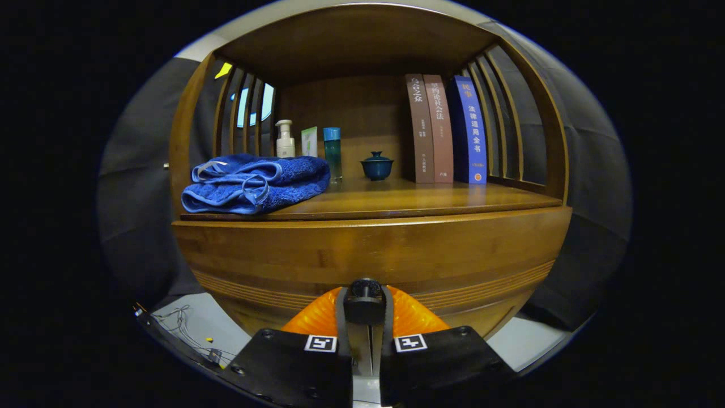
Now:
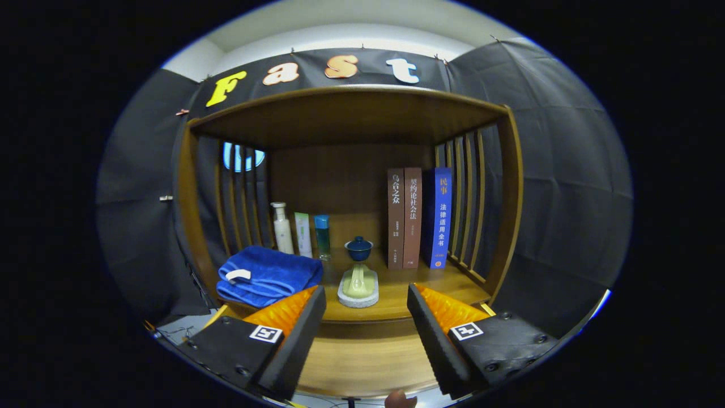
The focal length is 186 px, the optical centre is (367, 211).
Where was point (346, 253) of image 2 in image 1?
[361, 176]
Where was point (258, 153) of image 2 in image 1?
[267, 89]
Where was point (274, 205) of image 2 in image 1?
[278, 122]
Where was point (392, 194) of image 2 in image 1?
[413, 94]
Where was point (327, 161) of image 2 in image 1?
[339, 89]
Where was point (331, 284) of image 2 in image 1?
[344, 192]
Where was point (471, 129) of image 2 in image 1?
[479, 52]
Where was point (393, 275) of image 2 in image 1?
[425, 186]
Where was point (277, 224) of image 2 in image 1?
[280, 141]
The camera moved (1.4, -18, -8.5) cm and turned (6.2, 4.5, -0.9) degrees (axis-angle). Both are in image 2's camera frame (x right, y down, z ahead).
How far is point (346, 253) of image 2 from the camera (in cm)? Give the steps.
Match in image 1: (361, 176)
Lens distortion: too large to triangulate
Estimated depth ≈ 52.6 cm
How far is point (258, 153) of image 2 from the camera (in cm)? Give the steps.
Match in image 1: (267, 89)
Lens distortion: too large to triangulate
Estimated depth ≈ 45.4 cm
